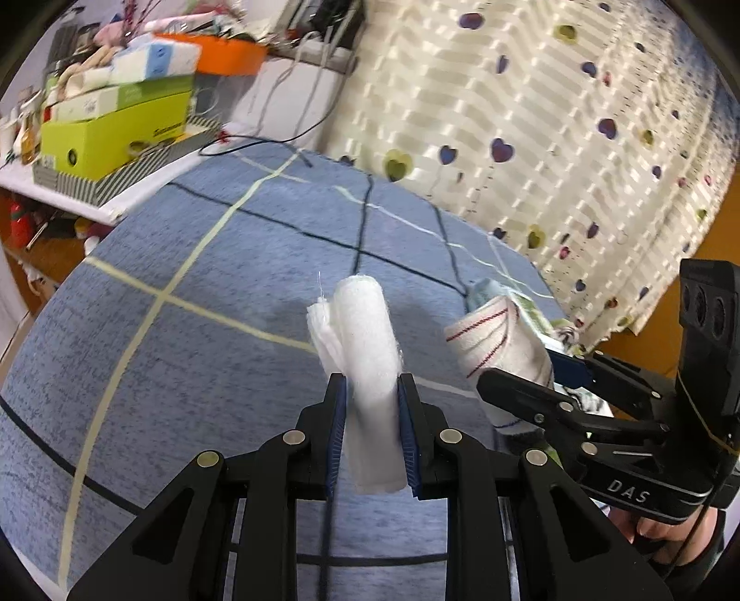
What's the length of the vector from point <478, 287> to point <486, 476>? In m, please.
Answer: approximately 0.34 m
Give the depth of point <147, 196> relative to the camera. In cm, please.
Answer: approximately 25 cm
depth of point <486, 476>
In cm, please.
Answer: approximately 6 cm
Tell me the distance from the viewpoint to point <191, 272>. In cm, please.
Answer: approximately 22 cm
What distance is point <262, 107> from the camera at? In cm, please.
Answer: approximately 54 cm
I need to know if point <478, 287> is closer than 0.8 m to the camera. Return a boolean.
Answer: true
